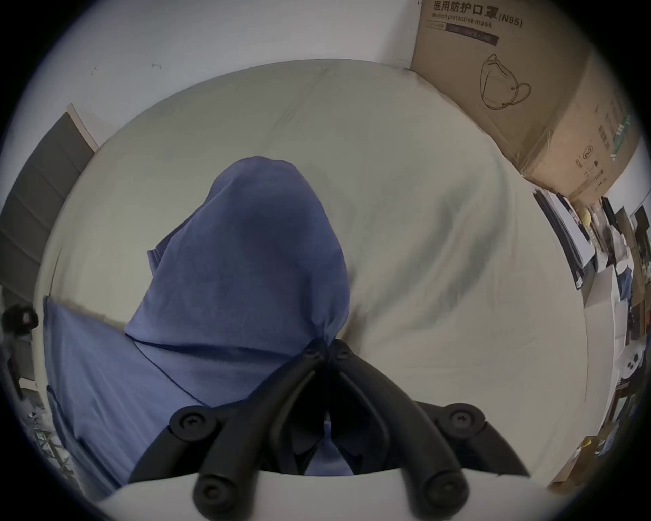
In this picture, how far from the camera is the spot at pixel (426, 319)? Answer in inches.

about 4.2 inches

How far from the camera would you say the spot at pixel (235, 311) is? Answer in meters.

about 0.110 meters

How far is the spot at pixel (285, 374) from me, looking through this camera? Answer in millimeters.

about 71 millimeters

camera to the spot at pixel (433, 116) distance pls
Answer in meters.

about 0.218 meters

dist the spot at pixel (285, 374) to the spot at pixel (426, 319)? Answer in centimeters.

about 8.7 centimeters

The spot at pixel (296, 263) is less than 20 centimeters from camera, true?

yes

